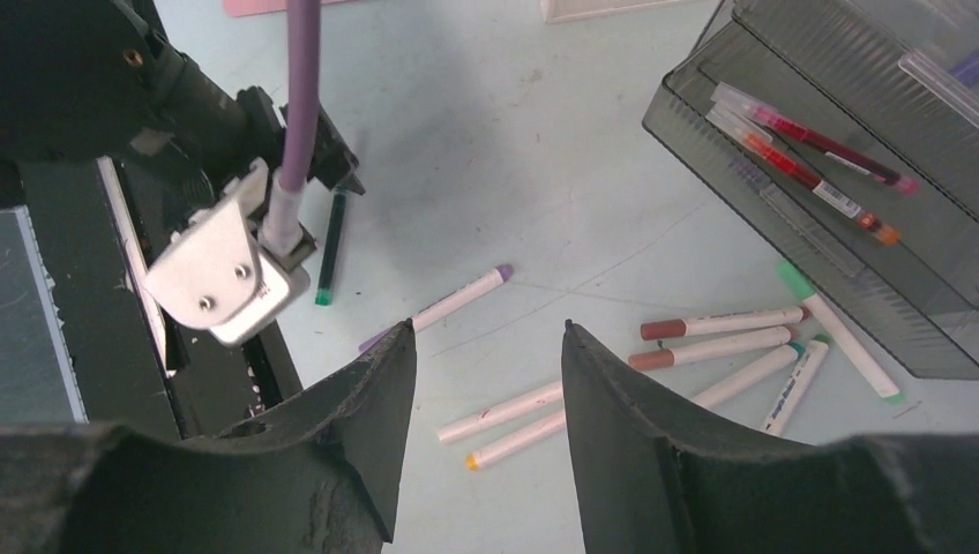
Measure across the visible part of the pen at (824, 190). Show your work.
True size ≈ 14.2 cm
Edges: (712, 108), (895, 242)
Size in pixels = sqrt((895 - 712)^2 + (242 - 108)^2) = 227 px
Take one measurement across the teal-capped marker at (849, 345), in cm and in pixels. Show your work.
True size ≈ 12.7 cm
Edges: (780, 263), (898, 402)
Size in pixels = sqrt((898 - 780)^2 + (402 - 263)^2) = 182 px
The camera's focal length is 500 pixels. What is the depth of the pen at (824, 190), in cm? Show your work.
Distance = focal length * true size / size in pixels = 500 * 14.2 / 227 = 31.3 cm
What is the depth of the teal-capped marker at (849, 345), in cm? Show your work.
Distance = focal length * true size / size in pixels = 500 * 12.7 / 182 = 34.9 cm
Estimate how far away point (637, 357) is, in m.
0.36
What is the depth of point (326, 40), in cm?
42.0
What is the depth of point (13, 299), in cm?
37.4
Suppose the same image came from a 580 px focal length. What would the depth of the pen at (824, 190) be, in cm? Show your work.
Distance = focal length * true size / size in pixels = 580 * 14.2 / 227 = 36.3 cm
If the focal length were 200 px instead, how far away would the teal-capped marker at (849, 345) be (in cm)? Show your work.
Distance = focal length * true size / size in pixels = 200 * 12.7 / 182 = 14.0 cm
